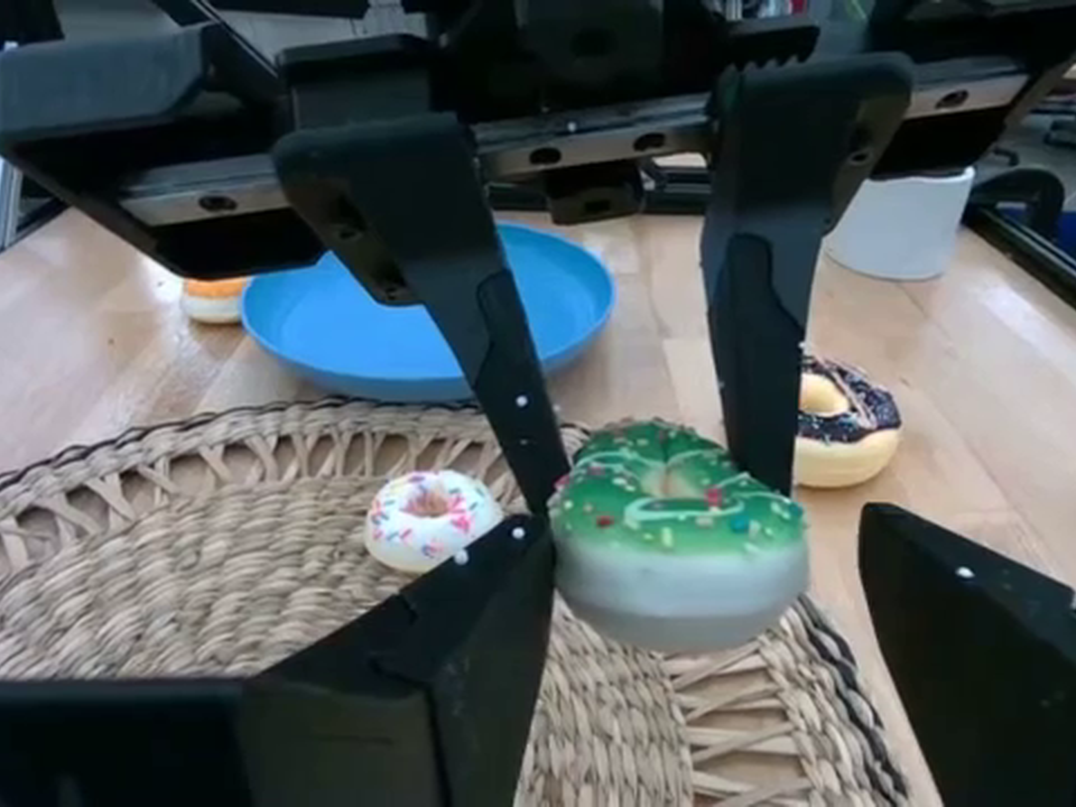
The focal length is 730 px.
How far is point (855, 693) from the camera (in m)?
0.234
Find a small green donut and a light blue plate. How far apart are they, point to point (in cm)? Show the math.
Small green donut: at (678, 536), depth ≈ 9.7 cm
Light blue plate: at (364, 348), depth ≈ 38.3 cm
Difference in the image plane ≈ 16.1 cm
Depth difference = 38.3 − 9.7 = 28.6 cm
Distance = √(difference in the image plane² + depth difference²) = √(16.1² + 28.6²) = 32.8 cm
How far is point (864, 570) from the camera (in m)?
0.106
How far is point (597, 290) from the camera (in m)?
0.424
